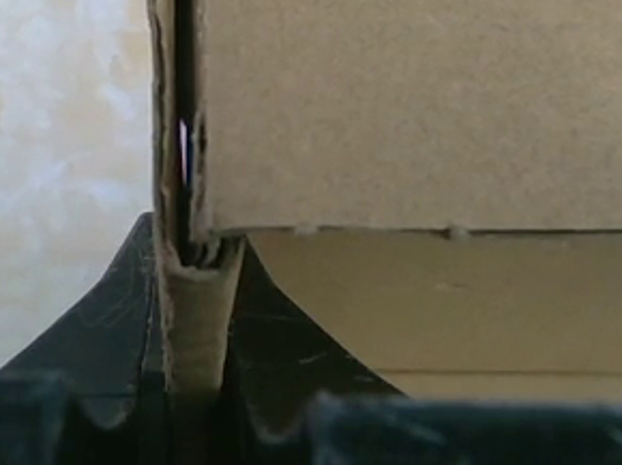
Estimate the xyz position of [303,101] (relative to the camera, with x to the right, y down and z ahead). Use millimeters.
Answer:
(-1, -11, 68)

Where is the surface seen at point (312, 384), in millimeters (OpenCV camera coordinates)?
(0, 14, 80)

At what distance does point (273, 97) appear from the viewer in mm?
67

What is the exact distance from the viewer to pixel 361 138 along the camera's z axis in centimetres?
6.8

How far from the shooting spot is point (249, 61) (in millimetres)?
68

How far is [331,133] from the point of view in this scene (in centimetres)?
6.7

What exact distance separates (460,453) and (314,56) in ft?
0.137

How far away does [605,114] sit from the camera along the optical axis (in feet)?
0.236

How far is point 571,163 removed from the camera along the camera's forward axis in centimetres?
7.0

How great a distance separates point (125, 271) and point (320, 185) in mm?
55

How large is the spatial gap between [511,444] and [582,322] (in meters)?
0.181

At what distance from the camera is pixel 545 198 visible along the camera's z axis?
6.9cm

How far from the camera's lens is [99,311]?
9.7cm

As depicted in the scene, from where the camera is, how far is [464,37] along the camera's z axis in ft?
0.236

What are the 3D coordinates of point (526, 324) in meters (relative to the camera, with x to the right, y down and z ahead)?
(0.049, 0.021, 0.208)

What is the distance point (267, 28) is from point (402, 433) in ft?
0.141
